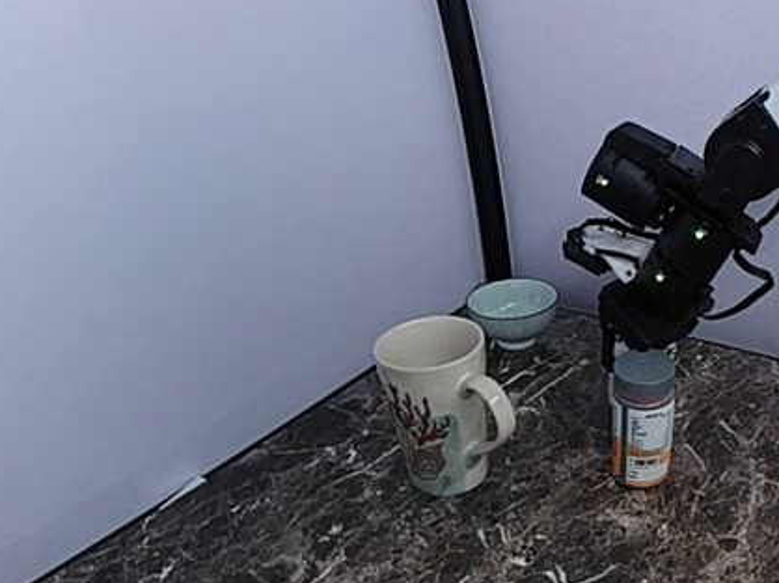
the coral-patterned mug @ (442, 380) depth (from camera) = 48.1 cm
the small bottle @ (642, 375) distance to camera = 44.3 cm
